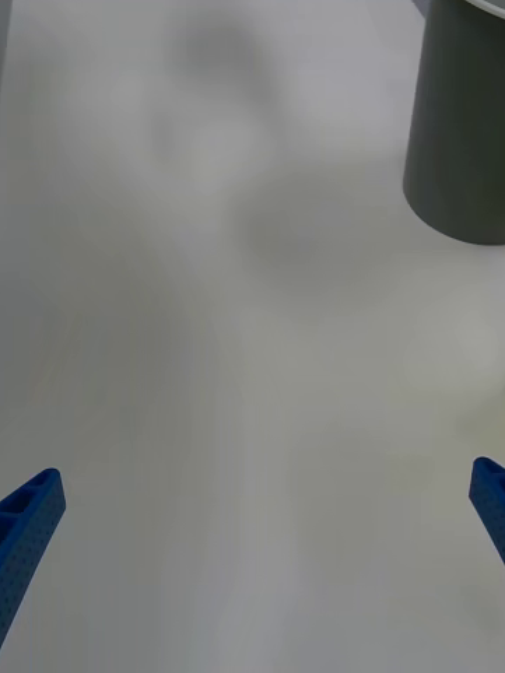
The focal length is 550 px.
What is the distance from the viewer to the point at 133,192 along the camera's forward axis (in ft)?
1.95

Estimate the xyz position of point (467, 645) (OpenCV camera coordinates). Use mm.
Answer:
(141, 203, 358)

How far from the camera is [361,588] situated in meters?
0.38

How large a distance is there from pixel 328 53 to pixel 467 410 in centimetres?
54.4

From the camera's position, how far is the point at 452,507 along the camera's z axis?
407 mm

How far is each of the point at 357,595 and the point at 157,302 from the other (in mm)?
295

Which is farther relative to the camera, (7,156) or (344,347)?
(7,156)

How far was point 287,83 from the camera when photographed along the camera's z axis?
705 millimetres

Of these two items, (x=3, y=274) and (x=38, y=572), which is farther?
(x=3, y=274)

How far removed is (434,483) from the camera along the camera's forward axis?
0.42 meters

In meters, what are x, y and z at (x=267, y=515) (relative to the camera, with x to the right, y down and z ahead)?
(0.011, 0.131, 0.406)

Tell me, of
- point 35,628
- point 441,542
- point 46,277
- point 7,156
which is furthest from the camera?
point 7,156

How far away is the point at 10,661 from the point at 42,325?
0.854 feet

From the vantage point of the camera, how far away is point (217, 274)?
531mm

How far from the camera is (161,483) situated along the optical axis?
0.42 m

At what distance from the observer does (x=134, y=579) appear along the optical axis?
0.38 m

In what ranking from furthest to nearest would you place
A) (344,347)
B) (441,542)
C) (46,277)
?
1. (46,277)
2. (344,347)
3. (441,542)

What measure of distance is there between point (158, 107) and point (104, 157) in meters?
0.11

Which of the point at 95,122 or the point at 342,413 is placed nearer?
the point at 342,413

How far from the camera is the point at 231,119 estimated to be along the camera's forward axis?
0.67 meters

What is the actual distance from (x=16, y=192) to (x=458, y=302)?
0.47m

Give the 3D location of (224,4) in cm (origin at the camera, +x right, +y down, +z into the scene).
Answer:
(-4.3, -50.7, 82.2)

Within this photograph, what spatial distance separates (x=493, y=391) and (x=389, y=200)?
0.24 meters
